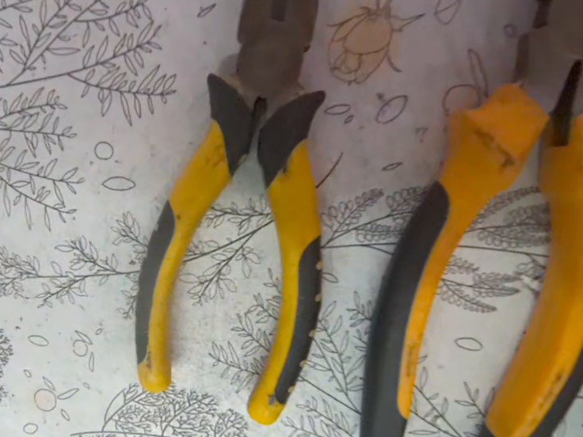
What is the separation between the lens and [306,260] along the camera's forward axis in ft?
0.56

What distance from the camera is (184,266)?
183 mm

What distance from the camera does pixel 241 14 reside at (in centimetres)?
16.7

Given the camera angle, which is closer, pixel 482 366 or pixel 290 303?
pixel 290 303

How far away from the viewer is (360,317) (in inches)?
7.48

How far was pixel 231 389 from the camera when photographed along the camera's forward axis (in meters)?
0.19

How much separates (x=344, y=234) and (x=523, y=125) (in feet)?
0.17

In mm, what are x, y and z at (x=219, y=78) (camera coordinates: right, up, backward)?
(-23, 38, -167)

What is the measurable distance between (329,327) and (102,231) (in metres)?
0.08

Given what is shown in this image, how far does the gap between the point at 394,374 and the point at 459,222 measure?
4.5 centimetres

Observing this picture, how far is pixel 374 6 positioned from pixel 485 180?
2.26 inches

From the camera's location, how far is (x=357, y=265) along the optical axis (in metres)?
0.19

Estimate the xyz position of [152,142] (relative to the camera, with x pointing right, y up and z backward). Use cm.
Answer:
(-4.7, 2.4, -17.7)

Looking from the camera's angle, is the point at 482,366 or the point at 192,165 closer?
the point at 192,165

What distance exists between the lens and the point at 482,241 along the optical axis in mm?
191

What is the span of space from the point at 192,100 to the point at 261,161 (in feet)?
0.10

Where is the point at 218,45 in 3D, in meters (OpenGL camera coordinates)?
(-0.025, 0.050, -0.177)

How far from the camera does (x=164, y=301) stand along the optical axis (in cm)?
17.0

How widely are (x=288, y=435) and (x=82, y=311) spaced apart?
3.38 inches

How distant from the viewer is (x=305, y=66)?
180 mm
